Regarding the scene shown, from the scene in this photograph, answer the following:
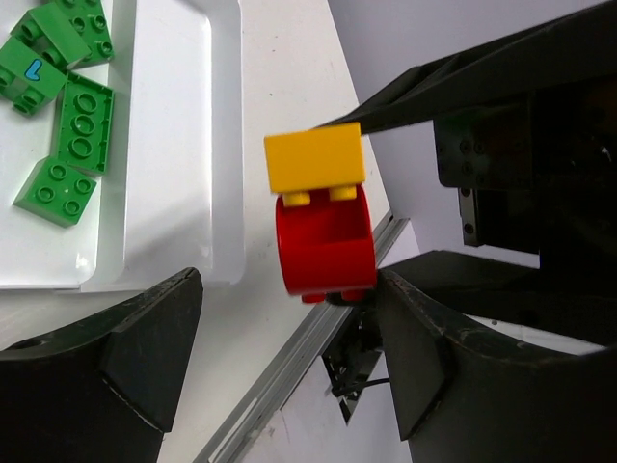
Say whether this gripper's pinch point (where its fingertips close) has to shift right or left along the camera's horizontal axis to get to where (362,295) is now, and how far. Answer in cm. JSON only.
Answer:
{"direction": "right", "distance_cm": 3.0}

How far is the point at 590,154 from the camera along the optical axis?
142mm

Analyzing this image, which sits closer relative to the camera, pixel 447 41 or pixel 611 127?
pixel 611 127

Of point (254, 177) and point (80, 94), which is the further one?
point (254, 177)

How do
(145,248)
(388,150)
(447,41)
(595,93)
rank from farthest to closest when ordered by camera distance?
1. (388,150)
2. (447,41)
3. (145,248)
4. (595,93)

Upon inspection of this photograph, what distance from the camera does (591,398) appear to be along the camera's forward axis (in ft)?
0.140

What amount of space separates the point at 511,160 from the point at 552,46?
0.169 feet

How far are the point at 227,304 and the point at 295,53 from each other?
0.337 metres

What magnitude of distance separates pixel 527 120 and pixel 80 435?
0.172m

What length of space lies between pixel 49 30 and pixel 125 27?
6.1 cm

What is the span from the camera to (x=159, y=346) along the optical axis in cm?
10.7

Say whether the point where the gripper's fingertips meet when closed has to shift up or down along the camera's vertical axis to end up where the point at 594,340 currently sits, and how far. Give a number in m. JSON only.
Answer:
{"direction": "down", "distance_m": 0.021}

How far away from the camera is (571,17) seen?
0.110 meters

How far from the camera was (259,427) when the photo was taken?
1.243ft

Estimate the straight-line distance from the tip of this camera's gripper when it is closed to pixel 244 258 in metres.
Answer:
0.179

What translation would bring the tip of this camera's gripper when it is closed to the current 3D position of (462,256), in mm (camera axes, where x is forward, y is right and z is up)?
(32, 83, 7)

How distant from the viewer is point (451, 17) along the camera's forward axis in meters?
0.568

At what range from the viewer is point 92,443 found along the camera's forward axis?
7.6cm

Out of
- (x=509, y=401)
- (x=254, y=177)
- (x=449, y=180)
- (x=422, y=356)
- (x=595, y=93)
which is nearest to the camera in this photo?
(x=509, y=401)

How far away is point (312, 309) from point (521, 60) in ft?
1.275

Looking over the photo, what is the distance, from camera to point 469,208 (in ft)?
0.628

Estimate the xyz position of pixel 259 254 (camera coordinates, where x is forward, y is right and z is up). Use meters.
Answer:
(0.403, -0.044, -0.020)

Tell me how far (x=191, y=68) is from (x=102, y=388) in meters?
0.334

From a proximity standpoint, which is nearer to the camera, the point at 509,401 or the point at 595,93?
the point at 509,401

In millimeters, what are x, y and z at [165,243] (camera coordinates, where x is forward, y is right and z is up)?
(310, -111, -7)

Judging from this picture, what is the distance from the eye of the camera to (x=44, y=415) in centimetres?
6.1

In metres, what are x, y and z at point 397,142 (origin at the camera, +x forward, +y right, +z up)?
(0.690, 0.176, 0.169)
